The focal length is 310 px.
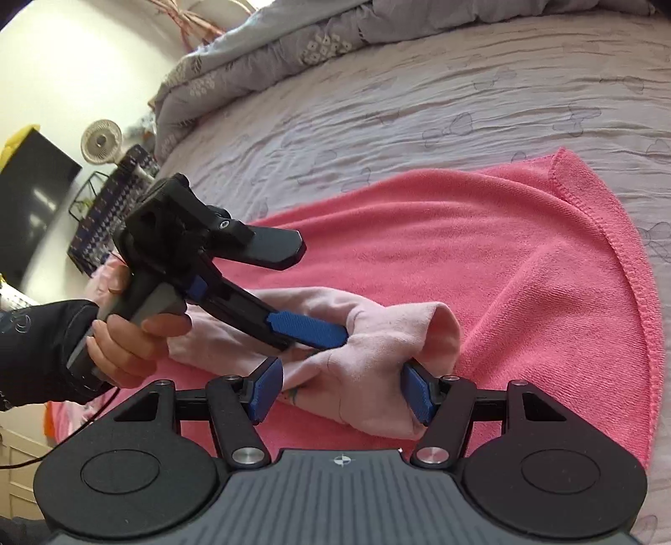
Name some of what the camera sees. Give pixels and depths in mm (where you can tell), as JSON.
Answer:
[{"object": "wire basket", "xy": [85, 203]}, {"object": "coral pink towel", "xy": [503, 273], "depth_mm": 166}, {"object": "small pale pink garment", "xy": [369, 360], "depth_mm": 131}, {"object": "dark screen", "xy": [29, 206]}, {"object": "fan", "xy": [100, 140], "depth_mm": 1165}, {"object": "grey-lilac sheet", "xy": [419, 105], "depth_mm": 296}]

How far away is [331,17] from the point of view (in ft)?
1.48

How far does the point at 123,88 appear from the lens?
1516mm

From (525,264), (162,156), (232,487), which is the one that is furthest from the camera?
(162,156)

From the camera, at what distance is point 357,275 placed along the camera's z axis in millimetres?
228

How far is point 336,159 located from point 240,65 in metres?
0.57

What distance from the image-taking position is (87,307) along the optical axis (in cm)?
20.7

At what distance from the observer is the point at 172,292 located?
0.615ft

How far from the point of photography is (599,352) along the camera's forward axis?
0.11m

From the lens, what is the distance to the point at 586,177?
0.15 m

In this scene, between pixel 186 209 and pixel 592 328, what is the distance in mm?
210

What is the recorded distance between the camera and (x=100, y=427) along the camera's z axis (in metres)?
0.05

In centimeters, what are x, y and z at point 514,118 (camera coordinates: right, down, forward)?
(15.0, -14.9, 21.6)

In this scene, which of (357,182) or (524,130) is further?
(357,182)

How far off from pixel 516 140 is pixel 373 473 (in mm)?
257

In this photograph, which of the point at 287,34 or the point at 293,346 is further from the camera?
the point at 287,34

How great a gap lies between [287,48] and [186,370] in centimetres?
65.8

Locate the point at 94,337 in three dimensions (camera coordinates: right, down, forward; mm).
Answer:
(-187, 37, 181)
